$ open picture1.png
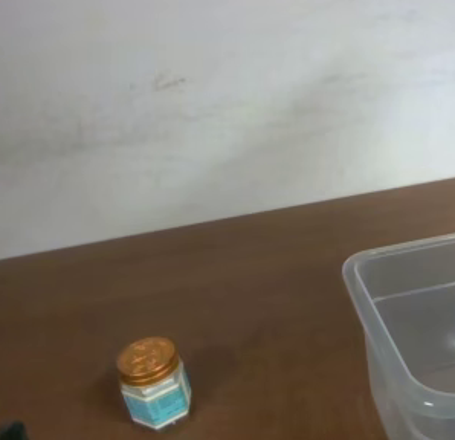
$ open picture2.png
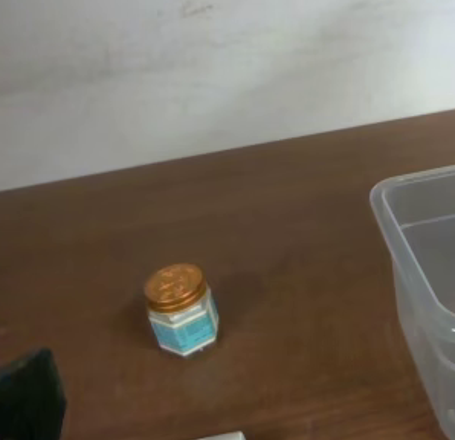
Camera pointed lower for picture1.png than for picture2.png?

no

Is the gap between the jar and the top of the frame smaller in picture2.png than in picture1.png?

yes

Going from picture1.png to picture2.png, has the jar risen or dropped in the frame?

risen

